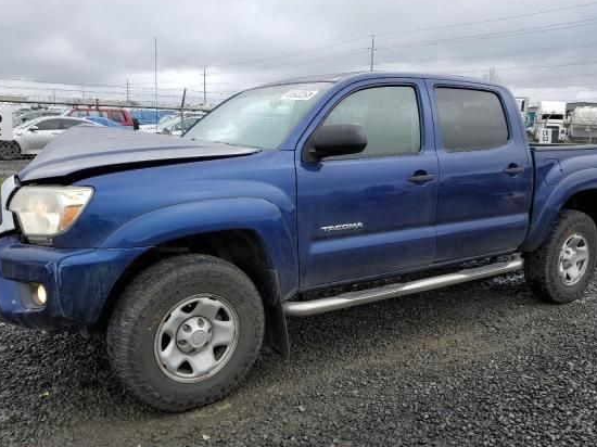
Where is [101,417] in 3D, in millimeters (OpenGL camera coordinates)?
(-1011, -994, -2754)

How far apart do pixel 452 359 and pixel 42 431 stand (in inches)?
95.4

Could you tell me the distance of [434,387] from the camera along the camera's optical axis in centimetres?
311

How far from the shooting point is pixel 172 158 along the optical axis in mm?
2709

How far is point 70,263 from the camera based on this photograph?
95.6 inches

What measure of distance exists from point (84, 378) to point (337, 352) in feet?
5.17

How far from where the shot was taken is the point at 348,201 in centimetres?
318

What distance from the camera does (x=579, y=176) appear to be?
4423 mm

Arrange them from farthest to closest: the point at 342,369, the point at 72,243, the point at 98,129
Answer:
the point at 98,129 > the point at 342,369 > the point at 72,243

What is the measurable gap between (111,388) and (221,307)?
0.84 metres

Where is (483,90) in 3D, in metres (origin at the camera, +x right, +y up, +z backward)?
(1.44, 1.03, -4.19)

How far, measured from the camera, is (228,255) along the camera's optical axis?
10.1 feet

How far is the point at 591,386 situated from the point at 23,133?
17.7 metres

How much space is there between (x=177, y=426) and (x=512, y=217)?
2.83 metres

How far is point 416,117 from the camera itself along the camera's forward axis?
12.0 ft

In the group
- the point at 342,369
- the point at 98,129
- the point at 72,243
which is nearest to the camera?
the point at 72,243

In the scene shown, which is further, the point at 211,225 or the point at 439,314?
the point at 439,314

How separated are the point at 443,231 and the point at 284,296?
49.8 inches

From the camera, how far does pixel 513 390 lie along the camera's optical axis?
3.11m

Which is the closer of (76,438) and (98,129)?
(76,438)

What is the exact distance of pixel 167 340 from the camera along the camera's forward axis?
2.74 metres

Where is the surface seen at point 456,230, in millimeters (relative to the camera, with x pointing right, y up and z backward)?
(1095, -49, -3736)

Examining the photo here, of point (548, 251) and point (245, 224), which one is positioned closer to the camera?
point (245, 224)
